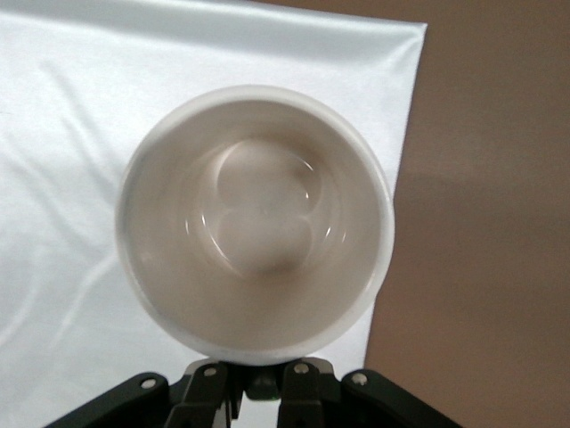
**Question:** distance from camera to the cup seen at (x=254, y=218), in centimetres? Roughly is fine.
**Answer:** About 19 cm

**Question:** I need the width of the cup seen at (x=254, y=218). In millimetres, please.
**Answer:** About 99 mm

